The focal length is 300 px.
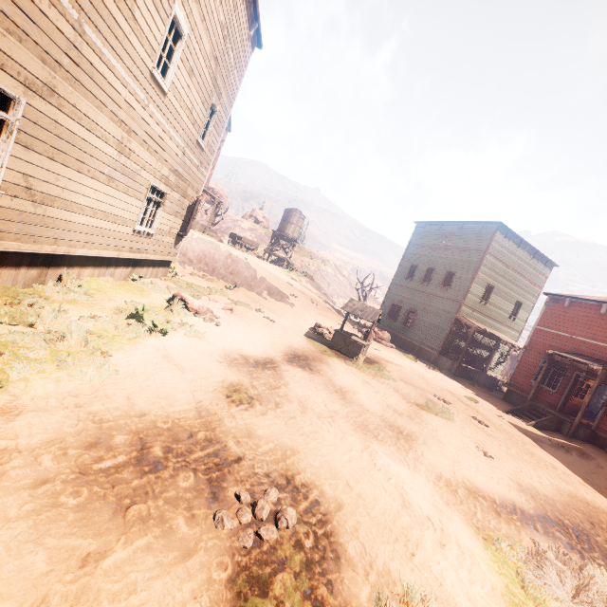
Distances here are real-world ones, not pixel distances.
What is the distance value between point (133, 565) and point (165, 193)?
10722 millimetres

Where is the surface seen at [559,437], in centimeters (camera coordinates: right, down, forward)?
(1124, 590, 1335)

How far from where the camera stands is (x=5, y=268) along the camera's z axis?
5.75m

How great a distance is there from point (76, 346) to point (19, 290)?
2.84 meters

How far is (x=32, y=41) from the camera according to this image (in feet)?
15.0

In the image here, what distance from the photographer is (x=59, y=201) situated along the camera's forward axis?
6223 millimetres

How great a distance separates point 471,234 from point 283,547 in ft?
82.0

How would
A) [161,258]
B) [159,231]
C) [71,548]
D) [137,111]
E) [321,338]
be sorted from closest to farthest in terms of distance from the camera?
[71,548], [137,111], [159,231], [161,258], [321,338]

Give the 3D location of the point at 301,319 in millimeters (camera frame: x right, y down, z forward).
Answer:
(-144, 947, 18375)

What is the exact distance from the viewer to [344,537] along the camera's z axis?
3.38 m

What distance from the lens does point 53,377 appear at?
4008mm

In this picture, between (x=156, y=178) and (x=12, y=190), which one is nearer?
(x=12, y=190)

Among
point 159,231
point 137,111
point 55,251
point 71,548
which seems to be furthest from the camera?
point 159,231

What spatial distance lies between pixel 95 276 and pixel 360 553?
917 centimetres

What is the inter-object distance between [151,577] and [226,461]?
5.06 ft

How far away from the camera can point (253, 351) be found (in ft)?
28.0

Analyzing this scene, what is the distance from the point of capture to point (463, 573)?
3.53m

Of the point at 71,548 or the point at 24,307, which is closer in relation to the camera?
the point at 71,548

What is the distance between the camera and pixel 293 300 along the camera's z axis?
68.3ft

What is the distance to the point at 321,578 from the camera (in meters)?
2.79

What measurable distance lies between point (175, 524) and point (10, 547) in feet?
3.66

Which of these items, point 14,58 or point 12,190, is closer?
point 14,58

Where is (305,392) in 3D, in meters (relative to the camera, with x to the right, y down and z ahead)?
(0.06, 2.08, 7.11)
